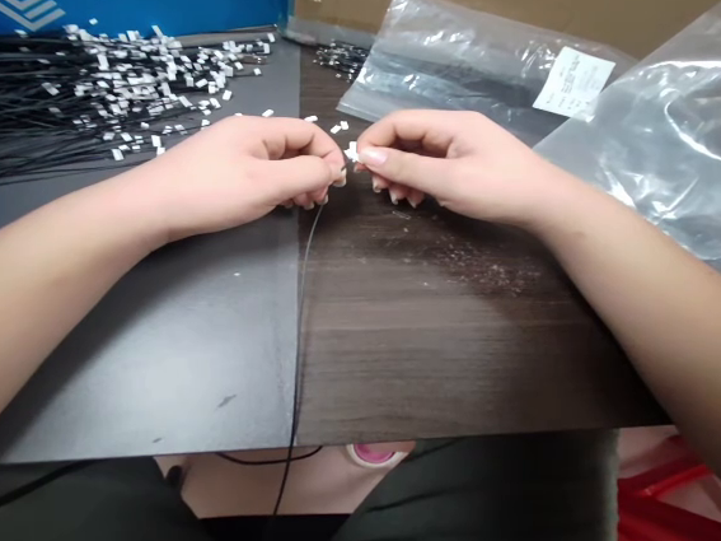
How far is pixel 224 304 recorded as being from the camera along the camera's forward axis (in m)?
0.249

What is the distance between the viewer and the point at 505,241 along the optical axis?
0.992ft

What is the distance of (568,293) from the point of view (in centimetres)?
29.1

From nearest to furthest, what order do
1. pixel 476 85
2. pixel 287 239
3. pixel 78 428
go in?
pixel 78 428, pixel 287 239, pixel 476 85

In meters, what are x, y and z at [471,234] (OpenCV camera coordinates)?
(0.082, -0.036, 0.300)

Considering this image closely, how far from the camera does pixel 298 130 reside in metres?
0.220

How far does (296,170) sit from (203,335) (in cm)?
13.6

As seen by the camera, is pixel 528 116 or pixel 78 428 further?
pixel 528 116

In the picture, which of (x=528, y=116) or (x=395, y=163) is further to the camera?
(x=528, y=116)

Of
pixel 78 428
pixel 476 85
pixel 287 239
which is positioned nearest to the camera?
pixel 78 428

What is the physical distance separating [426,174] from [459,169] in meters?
0.018

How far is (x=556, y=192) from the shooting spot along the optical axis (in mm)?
216

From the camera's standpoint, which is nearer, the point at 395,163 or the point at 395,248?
the point at 395,163

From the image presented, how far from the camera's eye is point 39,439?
211 millimetres

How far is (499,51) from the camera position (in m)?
0.316

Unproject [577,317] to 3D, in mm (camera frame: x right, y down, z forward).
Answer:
(147, 40, 288)

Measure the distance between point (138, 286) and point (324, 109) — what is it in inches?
9.50

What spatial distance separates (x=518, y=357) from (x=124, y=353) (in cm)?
23.3

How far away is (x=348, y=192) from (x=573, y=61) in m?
0.249

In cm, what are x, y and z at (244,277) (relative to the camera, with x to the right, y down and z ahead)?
(-7.4, 0.5, 25.7)

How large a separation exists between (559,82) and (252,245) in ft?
1.024

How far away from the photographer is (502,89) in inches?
13.02

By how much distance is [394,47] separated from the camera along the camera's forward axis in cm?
31.9
